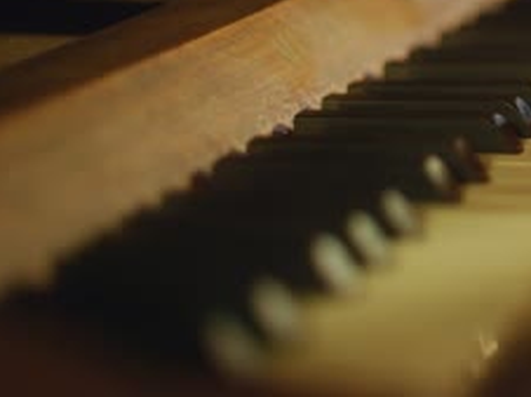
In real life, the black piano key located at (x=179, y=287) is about 8.5cm long.
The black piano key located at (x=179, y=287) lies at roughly 71.2cm from the camera.
